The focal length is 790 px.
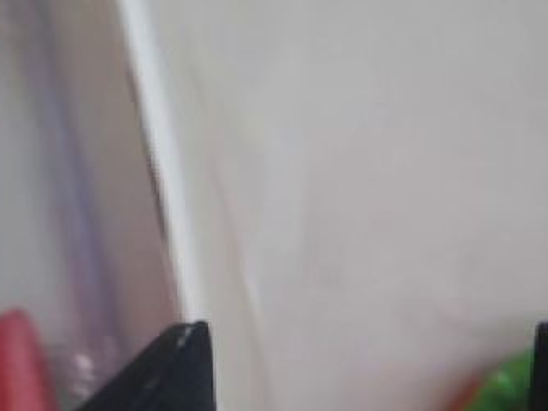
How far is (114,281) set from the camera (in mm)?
290

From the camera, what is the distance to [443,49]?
0.976 feet

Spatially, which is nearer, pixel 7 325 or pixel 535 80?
pixel 7 325

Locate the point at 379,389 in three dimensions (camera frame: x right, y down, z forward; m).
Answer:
(0.042, 0.072, 0.315)

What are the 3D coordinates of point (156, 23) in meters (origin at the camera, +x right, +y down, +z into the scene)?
(-0.040, -0.063, 0.278)

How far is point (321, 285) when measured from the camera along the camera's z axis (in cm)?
30.4

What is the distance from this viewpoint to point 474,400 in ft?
0.987

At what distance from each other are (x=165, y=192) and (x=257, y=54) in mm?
59

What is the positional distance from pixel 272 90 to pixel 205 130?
0.092 feet

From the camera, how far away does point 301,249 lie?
30.1 centimetres

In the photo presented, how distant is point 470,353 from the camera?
31.8 cm

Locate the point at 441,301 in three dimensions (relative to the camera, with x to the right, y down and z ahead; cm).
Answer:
(6.6, 3.8, 31.3)

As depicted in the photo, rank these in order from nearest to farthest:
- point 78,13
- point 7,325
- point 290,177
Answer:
point 7,325 < point 78,13 < point 290,177

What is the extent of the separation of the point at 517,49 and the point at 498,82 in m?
0.015

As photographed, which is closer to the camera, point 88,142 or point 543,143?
point 88,142

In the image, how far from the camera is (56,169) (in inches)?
11.02

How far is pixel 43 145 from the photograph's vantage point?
0.278 metres

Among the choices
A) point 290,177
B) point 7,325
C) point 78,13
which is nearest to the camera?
point 7,325

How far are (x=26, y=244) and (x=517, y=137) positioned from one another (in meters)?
0.185

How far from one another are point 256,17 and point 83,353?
133mm

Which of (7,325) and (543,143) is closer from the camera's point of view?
(7,325)

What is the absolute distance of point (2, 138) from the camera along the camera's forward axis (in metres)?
0.275
